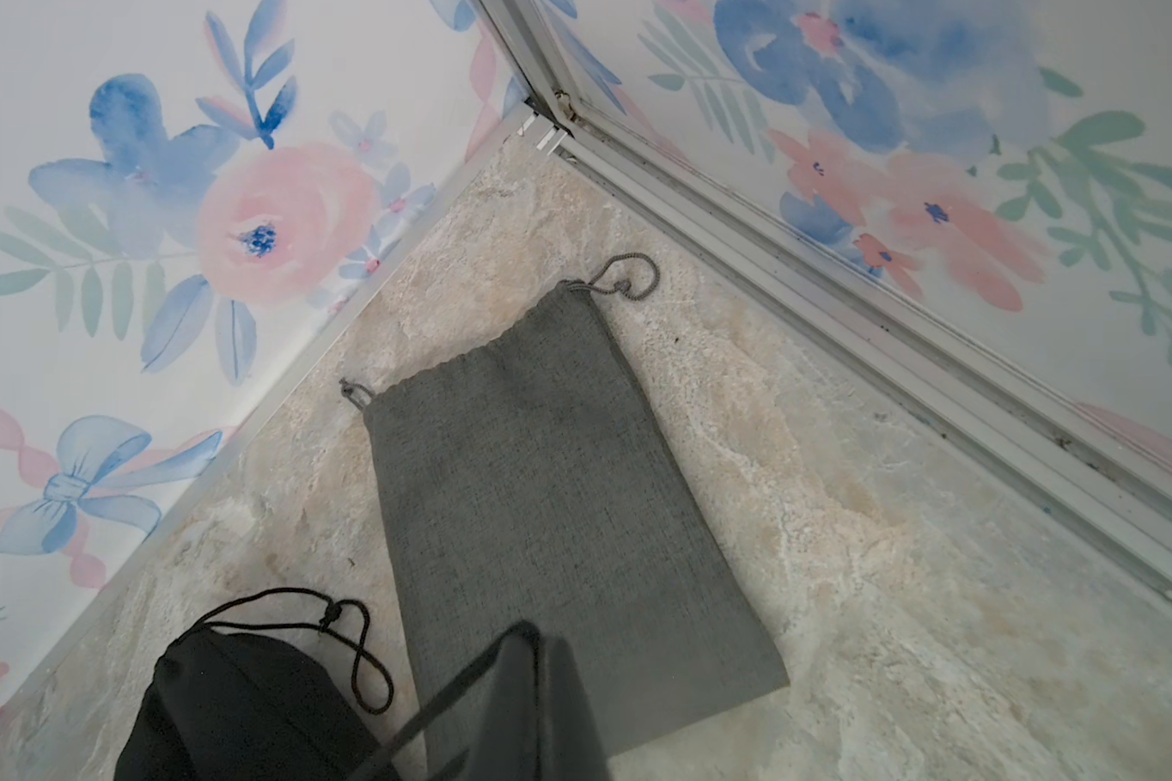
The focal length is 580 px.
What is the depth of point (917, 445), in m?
0.314
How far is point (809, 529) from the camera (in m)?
0.321
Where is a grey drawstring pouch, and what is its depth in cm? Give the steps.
Position in the image: (537, 502)
Edge pixels: (394, 575), (686, 483)
Size in pixels = sqrt((686 - 394)^2 + (575 - 483)^2) = 306 px
Physical size: about 20.2 cm
Depth = focal length * physical size / size in pixels = 580 * 20.2 / 306 = 38.3 cm
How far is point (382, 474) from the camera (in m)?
0.428
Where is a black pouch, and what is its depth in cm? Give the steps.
Position in the image: (250, 738)
Edge pixels: (136, 721), (362, 721)
Size in pixels = 362 - 136 = 226 px
Physical size: about 13.4 cm
Depth = focal length * physical size / size in pixels = 580 * 13.4 / 226 = 34.4 cm
